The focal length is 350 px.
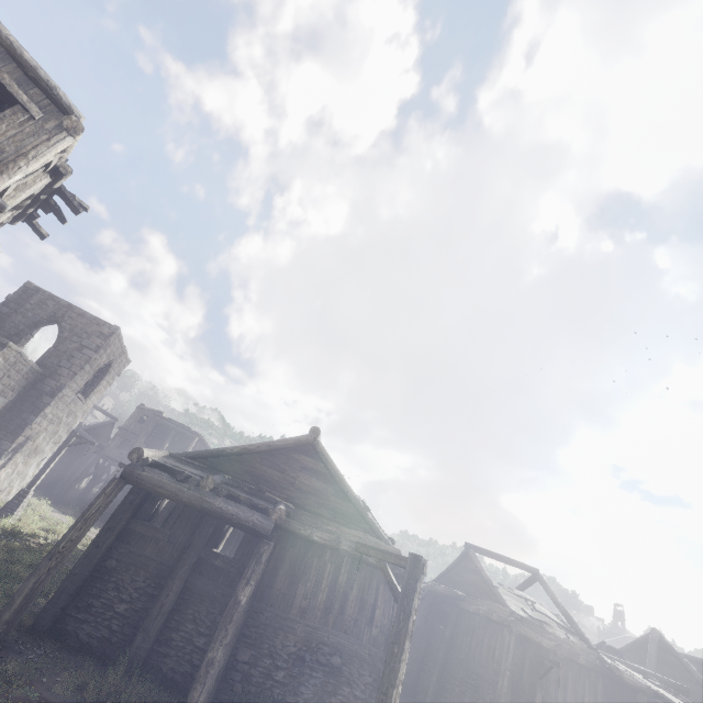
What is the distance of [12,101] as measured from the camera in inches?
289

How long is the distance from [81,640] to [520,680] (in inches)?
710

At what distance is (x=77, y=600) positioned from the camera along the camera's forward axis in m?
9.96

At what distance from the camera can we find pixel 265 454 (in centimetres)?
1306

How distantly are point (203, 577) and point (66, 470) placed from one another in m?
32.8

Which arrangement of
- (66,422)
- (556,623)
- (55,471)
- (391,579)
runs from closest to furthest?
(391,579) → (556,623) → (66,422) → (55,471)

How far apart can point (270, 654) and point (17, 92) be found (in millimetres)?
15198

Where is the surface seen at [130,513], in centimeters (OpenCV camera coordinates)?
(-700, 512, 1112)

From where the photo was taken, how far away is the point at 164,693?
8.82 metres

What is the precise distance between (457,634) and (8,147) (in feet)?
89.6

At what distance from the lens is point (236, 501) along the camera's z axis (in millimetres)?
12078

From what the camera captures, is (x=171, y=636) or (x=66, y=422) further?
(x=66, y=422)

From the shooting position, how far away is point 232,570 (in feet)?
36.1

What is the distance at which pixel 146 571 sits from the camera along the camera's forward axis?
10.6 m

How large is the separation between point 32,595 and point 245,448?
6263 mm

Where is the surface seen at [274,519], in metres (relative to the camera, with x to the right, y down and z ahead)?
(-2.23, 4.83, 10.13)

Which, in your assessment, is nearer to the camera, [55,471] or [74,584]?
[74,584]

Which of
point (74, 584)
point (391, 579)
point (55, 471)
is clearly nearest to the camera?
point (391, 579)

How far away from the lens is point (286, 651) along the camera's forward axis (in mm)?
10398

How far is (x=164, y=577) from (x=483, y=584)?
1771 cm

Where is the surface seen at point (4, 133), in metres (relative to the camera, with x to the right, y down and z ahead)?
(-7.00, -4.41, 7.10)

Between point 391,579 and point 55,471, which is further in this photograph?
point 55,471

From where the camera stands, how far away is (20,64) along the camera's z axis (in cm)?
737
